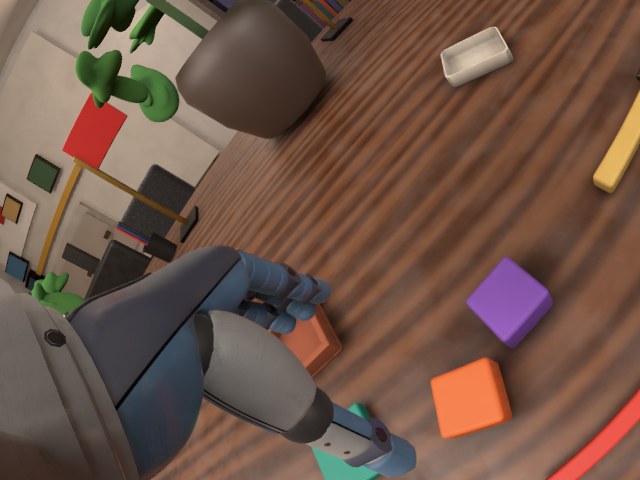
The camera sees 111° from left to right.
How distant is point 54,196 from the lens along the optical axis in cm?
286.5

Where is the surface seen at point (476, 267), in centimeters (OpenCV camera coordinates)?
(14.2, 2.5, 27.6)

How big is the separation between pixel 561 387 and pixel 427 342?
0.422 ft

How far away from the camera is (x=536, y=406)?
0.598 ft

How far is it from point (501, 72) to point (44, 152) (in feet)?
13.11

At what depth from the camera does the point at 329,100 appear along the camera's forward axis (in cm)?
68.1

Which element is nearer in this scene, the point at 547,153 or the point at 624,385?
the point at 624,385

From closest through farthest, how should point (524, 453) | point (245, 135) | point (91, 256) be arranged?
point (524, 453) < point (245, 135) < point (91, 256)

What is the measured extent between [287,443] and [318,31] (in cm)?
196.4

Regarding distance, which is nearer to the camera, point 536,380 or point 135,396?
point 135,396

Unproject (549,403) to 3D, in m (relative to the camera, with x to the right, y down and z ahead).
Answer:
(0.165, 0.118, 0.176)

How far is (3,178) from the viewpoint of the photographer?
247.8cm

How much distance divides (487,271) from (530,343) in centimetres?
7.8

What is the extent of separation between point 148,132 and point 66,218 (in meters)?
1.46

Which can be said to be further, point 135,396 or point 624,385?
point 624,385

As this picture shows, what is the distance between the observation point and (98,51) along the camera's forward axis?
8.008 feet

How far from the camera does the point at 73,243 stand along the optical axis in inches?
122.88

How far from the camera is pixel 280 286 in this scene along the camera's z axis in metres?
0.14

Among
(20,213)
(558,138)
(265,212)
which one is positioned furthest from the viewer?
(20,213)

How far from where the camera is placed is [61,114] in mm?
2502

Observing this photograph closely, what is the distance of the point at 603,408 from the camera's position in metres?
0.14

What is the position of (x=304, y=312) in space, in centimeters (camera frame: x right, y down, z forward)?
(-0.9, 4.1, 18.2)

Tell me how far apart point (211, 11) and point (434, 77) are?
114.98 inches
